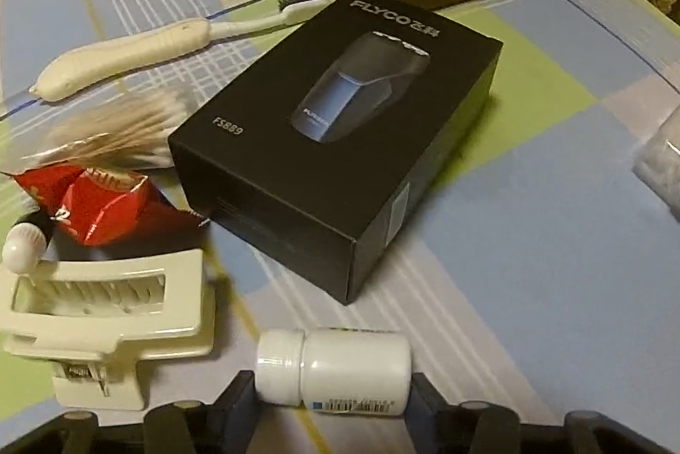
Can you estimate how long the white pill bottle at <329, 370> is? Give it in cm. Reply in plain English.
Roughly 4.5cm.
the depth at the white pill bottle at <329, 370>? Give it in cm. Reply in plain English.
Its depth is about 14.2cm.
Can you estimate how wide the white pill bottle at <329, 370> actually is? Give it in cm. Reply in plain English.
My estimate is 2.5cm.
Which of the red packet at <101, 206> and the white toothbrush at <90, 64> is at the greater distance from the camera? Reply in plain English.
The white toothbrush lies farther out.
